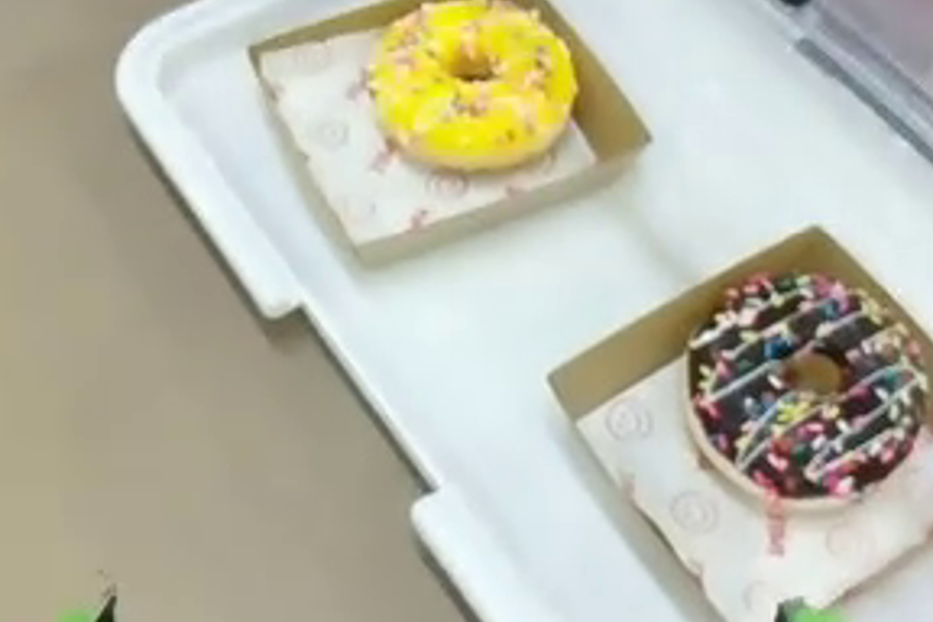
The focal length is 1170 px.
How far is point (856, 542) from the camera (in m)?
0.401
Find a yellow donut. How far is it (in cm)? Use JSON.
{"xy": [474, 82], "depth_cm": 53.9}
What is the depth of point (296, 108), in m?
0.539
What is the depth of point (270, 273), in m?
0.464
